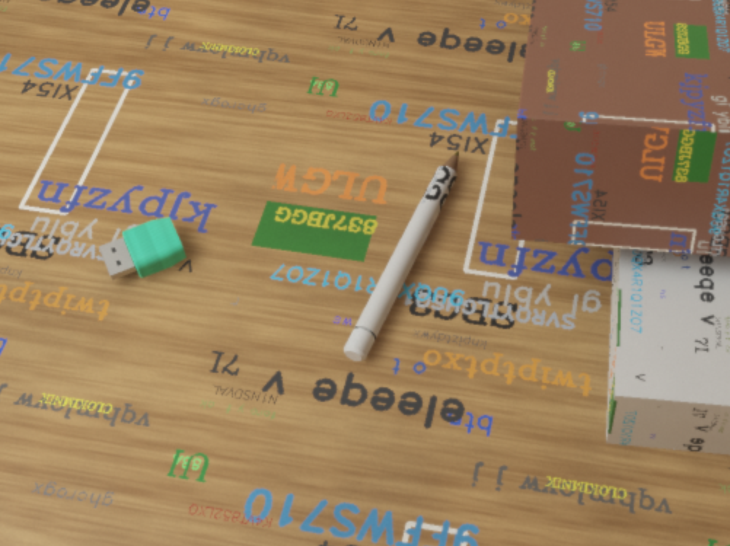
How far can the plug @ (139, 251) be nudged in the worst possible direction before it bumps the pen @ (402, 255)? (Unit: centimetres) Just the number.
7
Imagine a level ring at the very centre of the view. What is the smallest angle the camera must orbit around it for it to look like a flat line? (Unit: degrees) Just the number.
55
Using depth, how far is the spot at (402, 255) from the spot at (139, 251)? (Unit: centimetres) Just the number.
9
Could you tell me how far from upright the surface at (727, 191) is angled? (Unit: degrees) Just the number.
14
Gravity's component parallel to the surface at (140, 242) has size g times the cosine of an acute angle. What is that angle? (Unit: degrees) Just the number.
90
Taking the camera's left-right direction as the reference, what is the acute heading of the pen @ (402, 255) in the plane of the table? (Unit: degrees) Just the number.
66
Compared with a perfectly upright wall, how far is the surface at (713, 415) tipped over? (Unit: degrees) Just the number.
0
